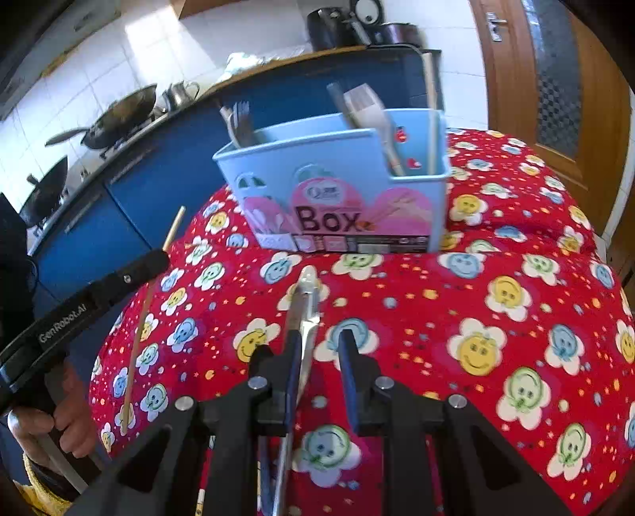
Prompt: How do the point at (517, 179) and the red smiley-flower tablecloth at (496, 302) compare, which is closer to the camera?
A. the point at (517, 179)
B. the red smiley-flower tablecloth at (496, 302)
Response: B. the red smiley-flower tablecloth at (496, 302)

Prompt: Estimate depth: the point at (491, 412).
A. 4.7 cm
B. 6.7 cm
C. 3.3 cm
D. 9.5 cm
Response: D. 9.5 cm

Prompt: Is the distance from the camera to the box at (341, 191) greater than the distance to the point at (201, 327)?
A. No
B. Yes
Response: A. No

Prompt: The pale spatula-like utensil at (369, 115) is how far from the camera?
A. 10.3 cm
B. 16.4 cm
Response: B. 16.4 cm

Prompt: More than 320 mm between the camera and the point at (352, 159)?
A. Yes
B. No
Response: B. No

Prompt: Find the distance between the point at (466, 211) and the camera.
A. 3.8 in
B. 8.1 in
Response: B. 8.1 in

